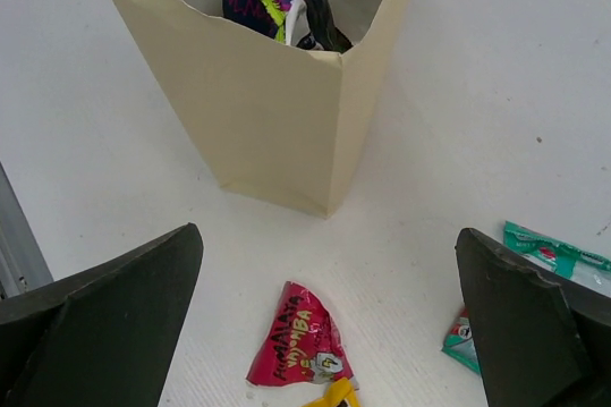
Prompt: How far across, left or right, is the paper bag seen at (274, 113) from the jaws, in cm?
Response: For the paper bag seen at (274, 113): 3.6 centimeters left.

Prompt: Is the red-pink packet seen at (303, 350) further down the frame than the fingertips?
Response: Yes.

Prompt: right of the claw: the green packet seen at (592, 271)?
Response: yes

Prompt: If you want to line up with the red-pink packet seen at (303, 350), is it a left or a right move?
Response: left

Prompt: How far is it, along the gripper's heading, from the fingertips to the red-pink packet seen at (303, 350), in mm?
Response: Looks like 45 millimeters.

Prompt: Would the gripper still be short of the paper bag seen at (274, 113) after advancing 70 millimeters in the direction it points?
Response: yes

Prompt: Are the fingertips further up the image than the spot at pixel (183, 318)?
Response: Yes.

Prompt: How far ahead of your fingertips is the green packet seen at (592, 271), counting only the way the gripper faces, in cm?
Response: Close to 11.7 centimeters.

